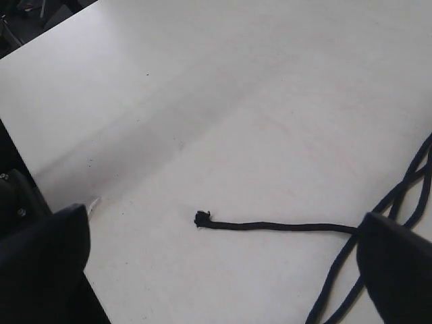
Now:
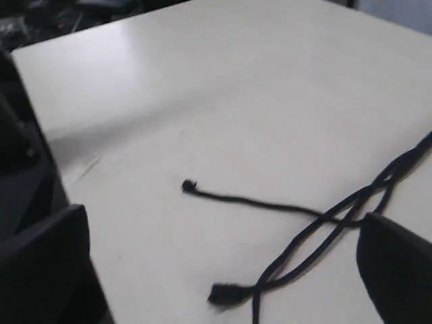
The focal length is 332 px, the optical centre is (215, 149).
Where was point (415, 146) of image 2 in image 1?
out of view
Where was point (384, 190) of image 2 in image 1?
[421, 181]
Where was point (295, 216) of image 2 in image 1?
[328, 236]
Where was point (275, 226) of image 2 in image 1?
[307, 253]
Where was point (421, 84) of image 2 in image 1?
out of view
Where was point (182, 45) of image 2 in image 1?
[158, 32]
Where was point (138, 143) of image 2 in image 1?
[136, 171]
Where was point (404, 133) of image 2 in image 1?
[431, 103]
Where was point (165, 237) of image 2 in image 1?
[189, 288]
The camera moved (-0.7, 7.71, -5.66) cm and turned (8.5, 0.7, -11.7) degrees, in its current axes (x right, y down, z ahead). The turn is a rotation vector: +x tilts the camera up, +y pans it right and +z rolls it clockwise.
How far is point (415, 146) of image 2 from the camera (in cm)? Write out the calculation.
Match in image 1: out of view, so can't triangulate
Estimated depth: about 43.0 cm
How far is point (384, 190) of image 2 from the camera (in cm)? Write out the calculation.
Match in image 1: (421, 181)
Lens distortion: small
Corrected for the turn = (421, 181) rotated by (-8.5, -0.7, 11.7) degrees = (406, 273)
Parallax in y = 273 - 190 = 83 px
Pixels from centre = 273 - 149 = 124 px
Depth = (focal length * move down - pixels from centre * move ahead) / parallax = (332 * 7.71 - 124 * (-5.66)) / 83 = (2559.72 - (-701.84)) / 83 = 3261.56 / 83 = 39.3 cm
